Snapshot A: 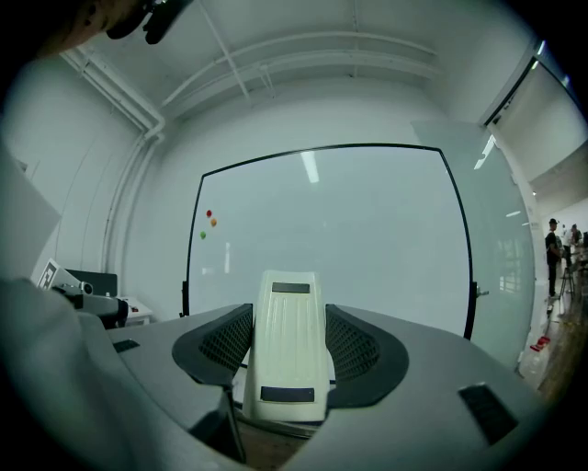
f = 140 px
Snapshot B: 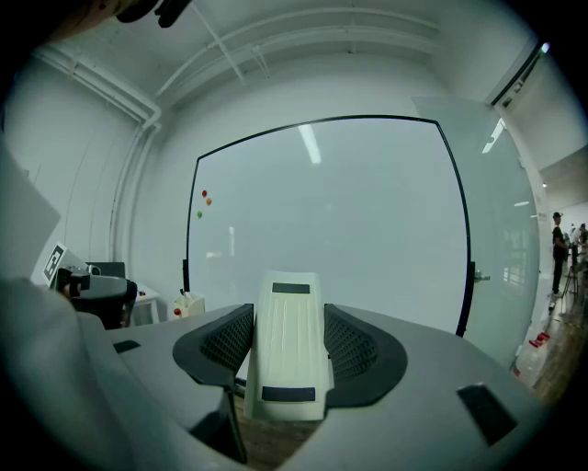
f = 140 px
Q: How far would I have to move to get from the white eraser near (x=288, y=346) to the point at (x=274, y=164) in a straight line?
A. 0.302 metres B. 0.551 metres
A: B.
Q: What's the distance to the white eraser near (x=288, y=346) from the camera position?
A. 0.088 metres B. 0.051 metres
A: A.
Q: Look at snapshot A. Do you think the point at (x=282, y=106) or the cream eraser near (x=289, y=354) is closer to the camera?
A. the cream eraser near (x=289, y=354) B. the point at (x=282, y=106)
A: A.
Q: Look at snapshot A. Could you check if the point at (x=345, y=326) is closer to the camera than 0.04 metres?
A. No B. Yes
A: A.
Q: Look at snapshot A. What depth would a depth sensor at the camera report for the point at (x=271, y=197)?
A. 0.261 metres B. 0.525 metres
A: B.
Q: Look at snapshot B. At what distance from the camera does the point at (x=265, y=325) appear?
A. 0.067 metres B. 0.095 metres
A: B.
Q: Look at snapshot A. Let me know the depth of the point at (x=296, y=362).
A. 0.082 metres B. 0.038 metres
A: A.
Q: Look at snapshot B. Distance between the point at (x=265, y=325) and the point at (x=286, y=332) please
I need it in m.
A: 0.017 metres
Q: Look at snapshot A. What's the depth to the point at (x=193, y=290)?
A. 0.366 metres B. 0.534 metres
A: B.
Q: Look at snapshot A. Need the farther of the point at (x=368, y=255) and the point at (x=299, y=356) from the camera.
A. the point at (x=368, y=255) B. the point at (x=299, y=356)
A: A.
